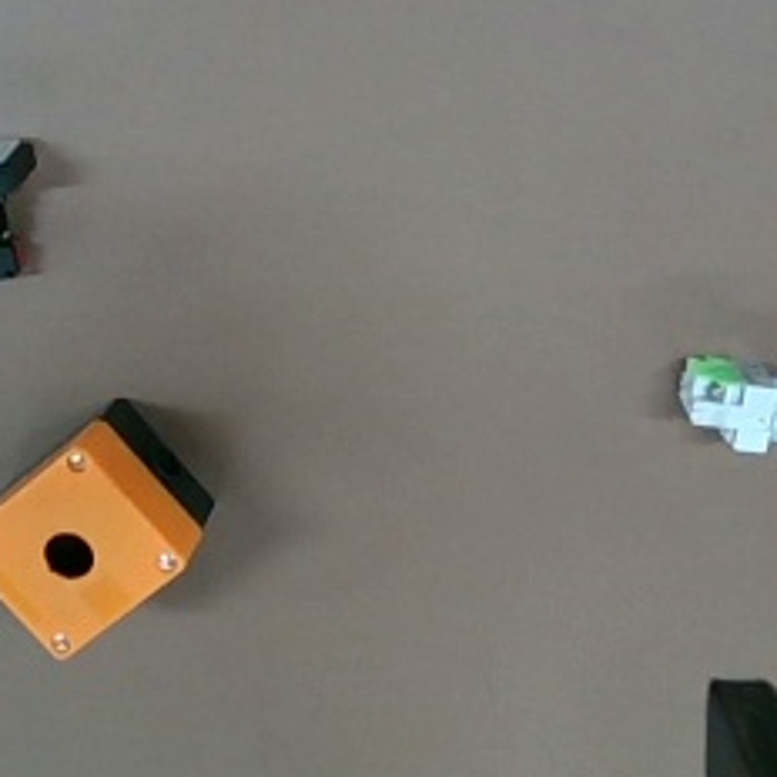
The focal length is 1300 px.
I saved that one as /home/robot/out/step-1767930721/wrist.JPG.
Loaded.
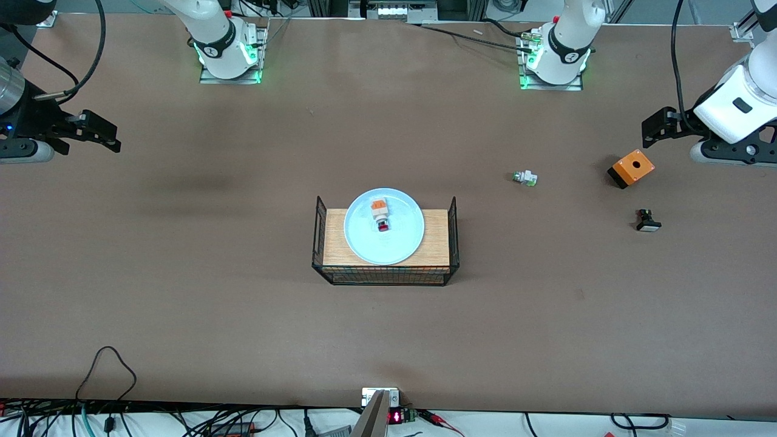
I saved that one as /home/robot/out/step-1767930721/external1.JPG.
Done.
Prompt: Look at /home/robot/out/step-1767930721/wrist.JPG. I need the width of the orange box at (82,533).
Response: 9.5cm

